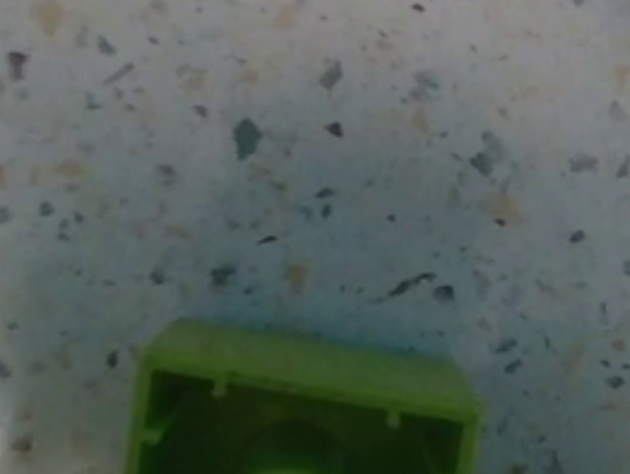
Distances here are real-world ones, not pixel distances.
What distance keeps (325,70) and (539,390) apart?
0.04 metres

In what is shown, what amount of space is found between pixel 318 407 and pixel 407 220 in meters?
0.02

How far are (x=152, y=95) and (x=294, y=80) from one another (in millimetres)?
16

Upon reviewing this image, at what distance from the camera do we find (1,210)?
10.9cm

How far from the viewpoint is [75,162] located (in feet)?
0.35

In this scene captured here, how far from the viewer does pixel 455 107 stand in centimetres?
10.6

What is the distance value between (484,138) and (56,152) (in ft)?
0.16

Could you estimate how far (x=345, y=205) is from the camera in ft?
0.35

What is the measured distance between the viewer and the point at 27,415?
0.11m

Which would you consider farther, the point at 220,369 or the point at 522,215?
the point at 522,215

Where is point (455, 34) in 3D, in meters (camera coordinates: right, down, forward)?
(0.016, -0.023, 0.105)

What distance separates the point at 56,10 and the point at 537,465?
0.249 ft

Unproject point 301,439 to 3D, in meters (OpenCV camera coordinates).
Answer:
(-0.001, 0.021, 0.097)

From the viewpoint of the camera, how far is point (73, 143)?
0.353 ft

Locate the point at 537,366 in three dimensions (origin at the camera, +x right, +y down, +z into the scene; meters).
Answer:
(0.025, 0.015, 0.108)

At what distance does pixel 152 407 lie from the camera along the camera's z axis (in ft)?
0.29

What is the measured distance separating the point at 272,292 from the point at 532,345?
3.0cm

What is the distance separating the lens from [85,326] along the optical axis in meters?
0.11

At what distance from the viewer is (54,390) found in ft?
0.36
